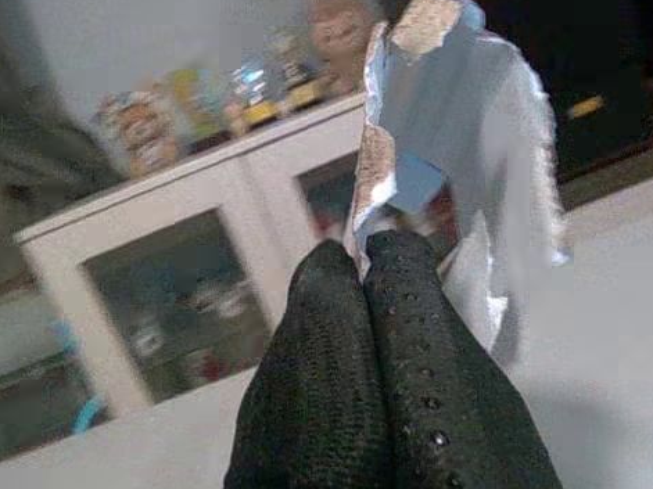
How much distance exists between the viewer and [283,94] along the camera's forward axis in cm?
108.8

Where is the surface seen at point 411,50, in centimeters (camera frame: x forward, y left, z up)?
(12.1, -1.8, 4.2)

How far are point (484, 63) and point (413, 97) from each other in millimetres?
17

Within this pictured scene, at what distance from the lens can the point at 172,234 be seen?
89.6 centimetres

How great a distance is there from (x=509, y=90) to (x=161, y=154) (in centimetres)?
101.0

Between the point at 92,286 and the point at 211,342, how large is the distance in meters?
0.22

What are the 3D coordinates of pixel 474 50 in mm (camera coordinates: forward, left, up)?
(122, -32, 42)

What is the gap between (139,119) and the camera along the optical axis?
3.369 ft

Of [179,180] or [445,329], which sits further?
[179,180]

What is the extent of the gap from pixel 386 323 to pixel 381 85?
6.9cm

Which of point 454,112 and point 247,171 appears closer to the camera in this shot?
point 454,112

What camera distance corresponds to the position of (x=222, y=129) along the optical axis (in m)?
1.08

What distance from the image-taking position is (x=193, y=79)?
3.480 feet

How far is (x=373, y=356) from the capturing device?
68 mm

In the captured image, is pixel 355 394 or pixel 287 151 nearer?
pixel 355 394

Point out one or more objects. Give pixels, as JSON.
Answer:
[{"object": "torn wrapper", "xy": [454, 128]}]

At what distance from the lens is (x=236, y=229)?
0.90m

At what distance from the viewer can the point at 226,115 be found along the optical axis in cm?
107.1
